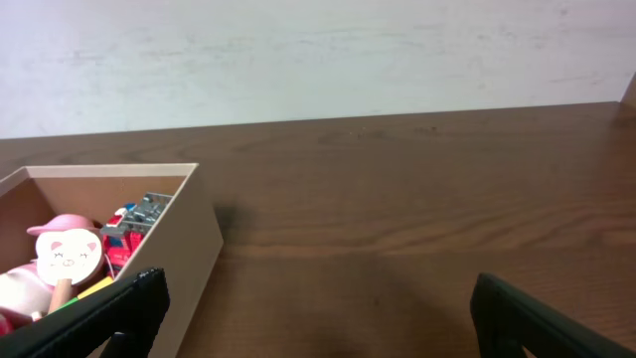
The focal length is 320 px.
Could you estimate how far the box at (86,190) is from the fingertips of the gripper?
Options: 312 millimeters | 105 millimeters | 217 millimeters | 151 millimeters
312 millimeters
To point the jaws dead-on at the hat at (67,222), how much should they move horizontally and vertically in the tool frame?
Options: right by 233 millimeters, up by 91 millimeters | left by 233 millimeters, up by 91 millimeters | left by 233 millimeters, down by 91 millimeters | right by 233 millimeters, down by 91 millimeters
left by 233 millimeters, down by 91 millimeters
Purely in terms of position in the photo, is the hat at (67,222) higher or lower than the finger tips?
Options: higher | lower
higher
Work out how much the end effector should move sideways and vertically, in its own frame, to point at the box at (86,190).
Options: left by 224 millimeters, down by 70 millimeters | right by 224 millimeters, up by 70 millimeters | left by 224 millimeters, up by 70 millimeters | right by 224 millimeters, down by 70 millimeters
left by 224 millimeters, down by 70 millimeters
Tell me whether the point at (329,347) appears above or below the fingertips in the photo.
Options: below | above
below
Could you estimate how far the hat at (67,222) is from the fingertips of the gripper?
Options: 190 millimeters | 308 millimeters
308 millimeters
